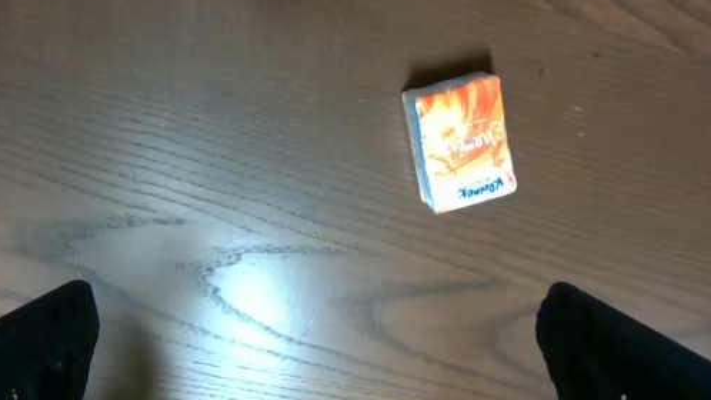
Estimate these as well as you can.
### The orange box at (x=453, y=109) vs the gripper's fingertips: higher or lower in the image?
In the image, the orange box at (x=453, y=109) appears higher than the gripper's fingertips.

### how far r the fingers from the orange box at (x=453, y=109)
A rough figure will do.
Around 19 centimeters to the orange box.

